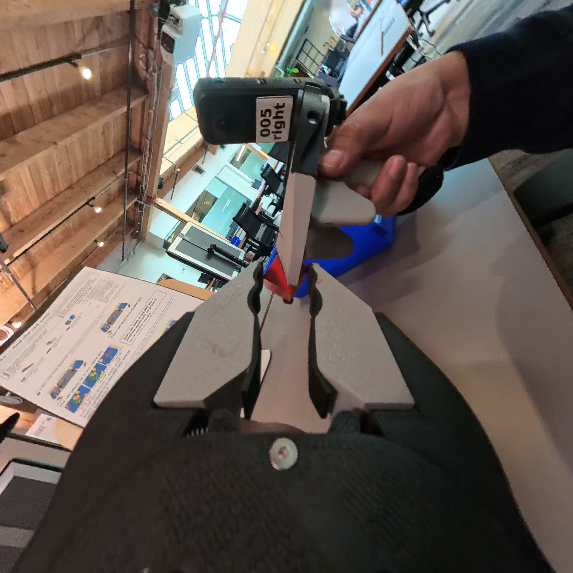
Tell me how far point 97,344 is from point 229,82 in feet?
1.733

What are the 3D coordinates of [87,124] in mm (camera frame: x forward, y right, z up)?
(3239, -2676, 2177)

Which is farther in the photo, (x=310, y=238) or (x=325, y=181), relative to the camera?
(x=310, y=238)

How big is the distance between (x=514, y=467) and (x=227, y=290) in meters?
0.206

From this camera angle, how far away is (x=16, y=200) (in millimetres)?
3184

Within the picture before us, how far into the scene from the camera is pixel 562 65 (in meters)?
0.161

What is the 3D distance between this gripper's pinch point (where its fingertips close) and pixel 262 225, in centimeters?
353.7

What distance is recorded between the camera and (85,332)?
1.652 ft

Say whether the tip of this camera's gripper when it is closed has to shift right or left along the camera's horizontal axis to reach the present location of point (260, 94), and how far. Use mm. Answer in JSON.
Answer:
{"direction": "left", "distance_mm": 20}

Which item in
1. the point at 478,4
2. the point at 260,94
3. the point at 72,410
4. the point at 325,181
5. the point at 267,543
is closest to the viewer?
the point at 267,543

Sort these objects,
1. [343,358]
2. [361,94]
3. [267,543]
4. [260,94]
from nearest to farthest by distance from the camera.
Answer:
1. [267,543]
2. [343,358]
3. [260,94]
4. [361,94]

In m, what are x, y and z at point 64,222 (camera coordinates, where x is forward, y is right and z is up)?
(4.279, -3.955, 1.145)

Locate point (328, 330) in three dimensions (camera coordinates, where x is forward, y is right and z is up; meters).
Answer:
(0.086, 0.015, -0.016)

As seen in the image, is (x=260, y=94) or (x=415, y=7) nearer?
(x=260, y=94)

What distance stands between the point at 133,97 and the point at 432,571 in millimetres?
5470

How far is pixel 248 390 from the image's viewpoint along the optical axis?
72 mm

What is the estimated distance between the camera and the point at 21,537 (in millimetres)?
543

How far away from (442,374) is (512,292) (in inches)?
7.58

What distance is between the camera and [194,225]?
1.158 m

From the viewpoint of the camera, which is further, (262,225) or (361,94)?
(262,225)

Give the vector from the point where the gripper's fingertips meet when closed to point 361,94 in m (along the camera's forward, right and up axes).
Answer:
(1.353, 0.470, 1.189)

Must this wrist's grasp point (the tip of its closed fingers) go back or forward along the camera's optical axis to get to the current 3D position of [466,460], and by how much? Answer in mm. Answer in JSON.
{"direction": "back", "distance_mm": 100}

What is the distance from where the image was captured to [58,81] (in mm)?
2838

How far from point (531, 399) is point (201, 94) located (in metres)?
0.310

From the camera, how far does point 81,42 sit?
2826mm

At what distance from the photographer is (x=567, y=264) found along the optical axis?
0.803m

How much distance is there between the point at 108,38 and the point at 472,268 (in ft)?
16.397
